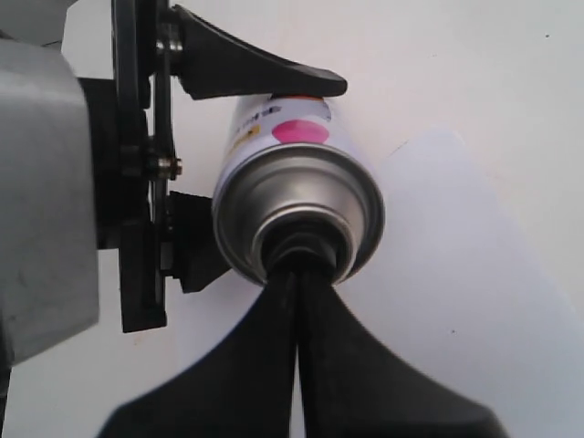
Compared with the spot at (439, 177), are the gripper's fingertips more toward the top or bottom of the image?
Bottom.
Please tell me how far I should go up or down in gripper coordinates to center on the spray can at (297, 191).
Up 29 millimeters.
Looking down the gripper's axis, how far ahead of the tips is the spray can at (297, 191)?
Around 27 millimeters.
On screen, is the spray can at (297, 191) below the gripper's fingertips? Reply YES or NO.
NO.
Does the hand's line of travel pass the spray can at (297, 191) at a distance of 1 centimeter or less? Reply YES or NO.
NO.
